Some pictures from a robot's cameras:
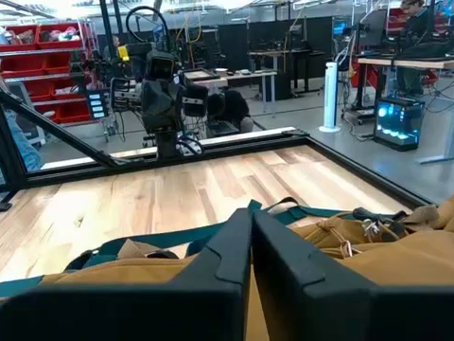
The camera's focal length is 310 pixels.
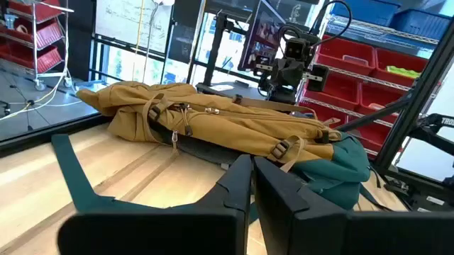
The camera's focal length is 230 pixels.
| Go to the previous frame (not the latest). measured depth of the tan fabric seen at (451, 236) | 247 millimetres |
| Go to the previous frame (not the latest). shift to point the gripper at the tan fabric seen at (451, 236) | Right 176 millimetres / down 81 millimetres |
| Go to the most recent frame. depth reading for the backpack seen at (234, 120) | 440 millimetres |
